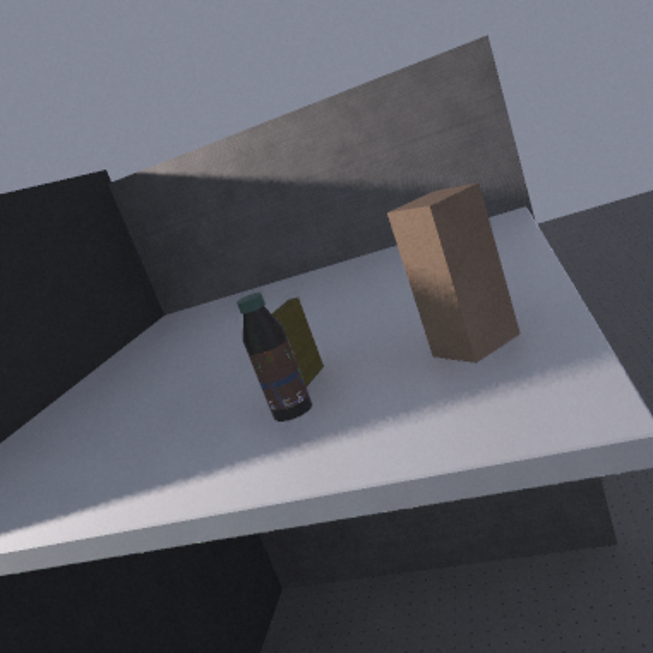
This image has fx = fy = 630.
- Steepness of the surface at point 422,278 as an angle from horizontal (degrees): 90 degrees
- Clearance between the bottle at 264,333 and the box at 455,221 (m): 0.15 m
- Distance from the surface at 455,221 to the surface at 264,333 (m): 0.24 m
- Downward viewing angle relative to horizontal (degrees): 16 degrees
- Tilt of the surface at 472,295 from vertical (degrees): 0 degrees
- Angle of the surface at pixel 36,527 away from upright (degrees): 90 degrees
